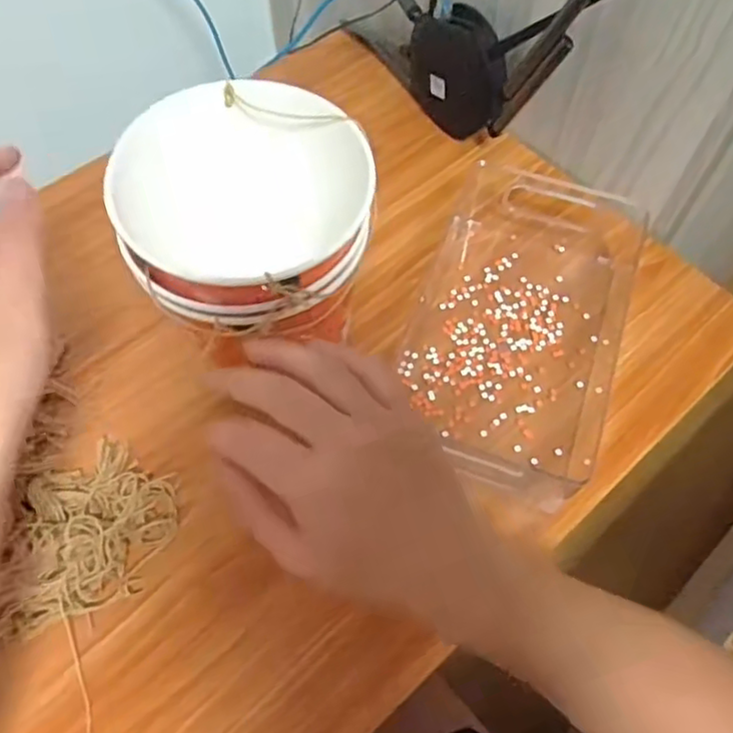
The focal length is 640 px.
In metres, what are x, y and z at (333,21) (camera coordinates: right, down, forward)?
(-0.036, -0.377, 0.700)

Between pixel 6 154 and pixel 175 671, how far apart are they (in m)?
0.33

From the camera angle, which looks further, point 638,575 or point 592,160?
point 638,575

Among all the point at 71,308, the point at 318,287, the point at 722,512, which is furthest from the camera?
the point at 722,512

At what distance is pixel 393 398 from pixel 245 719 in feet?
0.84

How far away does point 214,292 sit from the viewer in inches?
15.12

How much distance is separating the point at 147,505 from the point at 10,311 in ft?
0.70

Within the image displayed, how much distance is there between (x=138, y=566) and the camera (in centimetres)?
45.3

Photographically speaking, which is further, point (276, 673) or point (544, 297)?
point (544, 297)

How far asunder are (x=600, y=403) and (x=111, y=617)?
1.296 feet

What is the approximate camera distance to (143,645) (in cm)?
43.2

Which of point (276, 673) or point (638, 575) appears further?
point (638, 575)

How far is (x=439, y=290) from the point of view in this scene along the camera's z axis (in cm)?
56.3

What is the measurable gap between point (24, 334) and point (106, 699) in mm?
259

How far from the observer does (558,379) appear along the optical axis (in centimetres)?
52.4

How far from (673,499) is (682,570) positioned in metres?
0.14

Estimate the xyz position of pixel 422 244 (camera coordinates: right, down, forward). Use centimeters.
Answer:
(5.0, -11.0, 57.7)

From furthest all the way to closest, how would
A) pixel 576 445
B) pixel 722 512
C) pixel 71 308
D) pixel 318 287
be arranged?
pixel 722 512 → pixel 71 308 → pixel 576 445 → pixel 318 287

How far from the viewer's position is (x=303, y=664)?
0.43 meters

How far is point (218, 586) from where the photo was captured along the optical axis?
17.64 inches

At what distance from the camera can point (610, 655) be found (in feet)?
1.05

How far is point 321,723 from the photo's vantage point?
414 millimetres

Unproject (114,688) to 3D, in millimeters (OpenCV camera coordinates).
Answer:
(-165, 211, 420)
